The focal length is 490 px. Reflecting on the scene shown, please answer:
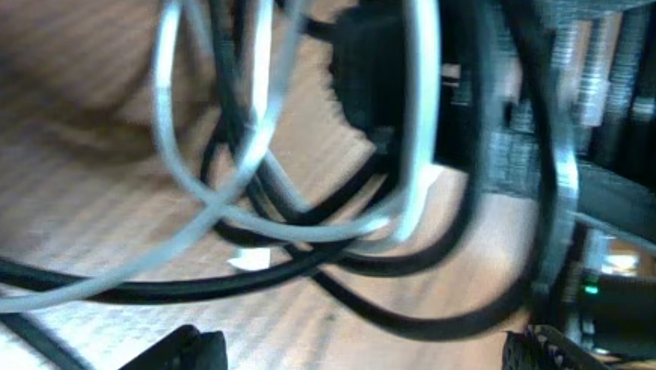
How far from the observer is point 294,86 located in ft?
0.624

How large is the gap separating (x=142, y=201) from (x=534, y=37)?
11.5 cm

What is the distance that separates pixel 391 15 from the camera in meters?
0.068

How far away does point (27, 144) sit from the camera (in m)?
0.122

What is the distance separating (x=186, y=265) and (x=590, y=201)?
0.118 m

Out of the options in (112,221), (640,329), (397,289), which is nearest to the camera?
(112,221)

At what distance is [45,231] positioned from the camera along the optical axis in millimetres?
124

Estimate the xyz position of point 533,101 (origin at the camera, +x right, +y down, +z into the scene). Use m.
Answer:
(0.030, -0.012, 0.068)

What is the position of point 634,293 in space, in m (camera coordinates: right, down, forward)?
(0.236, 0.084, 0.358)

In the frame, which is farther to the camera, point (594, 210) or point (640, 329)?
point (640, 329)

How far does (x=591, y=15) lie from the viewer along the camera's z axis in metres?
0.064

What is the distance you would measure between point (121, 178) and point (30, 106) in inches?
1.09

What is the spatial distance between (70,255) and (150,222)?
0.074 ft

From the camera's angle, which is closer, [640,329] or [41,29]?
[41,29]

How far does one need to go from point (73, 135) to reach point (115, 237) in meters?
0.029

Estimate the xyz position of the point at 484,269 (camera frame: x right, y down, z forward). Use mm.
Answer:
(105, 56, 318)

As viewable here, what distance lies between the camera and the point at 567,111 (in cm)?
7.0

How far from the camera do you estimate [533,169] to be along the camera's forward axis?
72mm

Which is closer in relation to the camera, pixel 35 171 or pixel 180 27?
pixel 35 171

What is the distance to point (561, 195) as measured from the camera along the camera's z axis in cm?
7.1

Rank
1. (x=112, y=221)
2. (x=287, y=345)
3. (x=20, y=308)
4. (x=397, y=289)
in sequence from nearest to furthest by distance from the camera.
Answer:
(x=20, y=308) → (x=112, y=221) → (x=287, y=345) → (x=397, y=289)

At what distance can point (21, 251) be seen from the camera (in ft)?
0.395
